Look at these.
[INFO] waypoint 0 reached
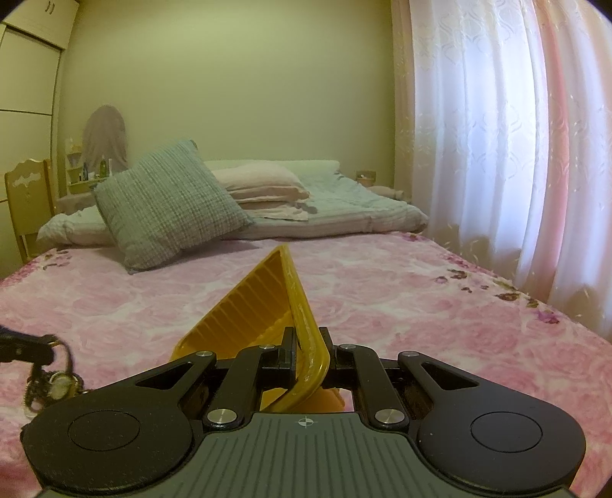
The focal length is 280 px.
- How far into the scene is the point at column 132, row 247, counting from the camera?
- The camera is 26.5 inches from the point at column 132, row 247.
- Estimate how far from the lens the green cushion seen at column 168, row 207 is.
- Depth: 28.8 inches.
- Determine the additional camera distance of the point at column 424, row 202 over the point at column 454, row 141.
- Around 14.1 inches, I think.
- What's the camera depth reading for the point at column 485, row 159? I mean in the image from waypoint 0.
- Estimated at 48.8 inches.
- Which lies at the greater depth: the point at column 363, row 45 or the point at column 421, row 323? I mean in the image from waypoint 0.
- That would be the point at column 363, row 45.
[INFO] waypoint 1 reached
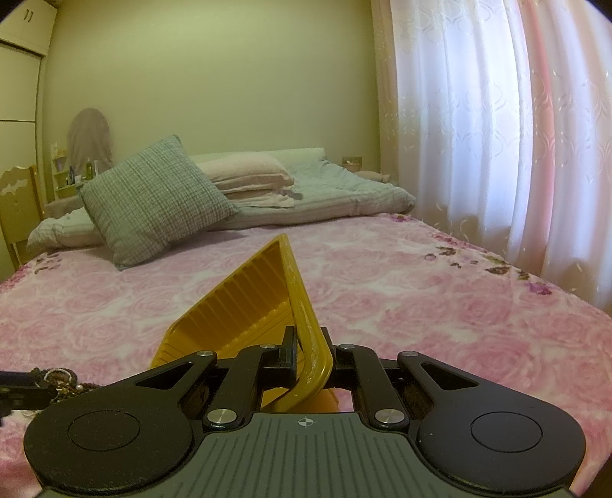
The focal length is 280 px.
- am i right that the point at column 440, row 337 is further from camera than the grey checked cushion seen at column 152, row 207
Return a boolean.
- false
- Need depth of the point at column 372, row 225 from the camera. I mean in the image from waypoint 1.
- It's roughly 36.9 inches from the lens.
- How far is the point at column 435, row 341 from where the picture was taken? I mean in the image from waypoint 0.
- Depth: 16.1 inches.
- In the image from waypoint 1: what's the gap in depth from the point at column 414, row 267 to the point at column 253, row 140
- 55.6 inches, approximately.
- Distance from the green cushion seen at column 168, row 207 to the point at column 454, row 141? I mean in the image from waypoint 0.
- Estimated: 61.9 inches.
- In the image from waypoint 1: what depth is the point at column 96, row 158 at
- Roughly 65.7 inches.
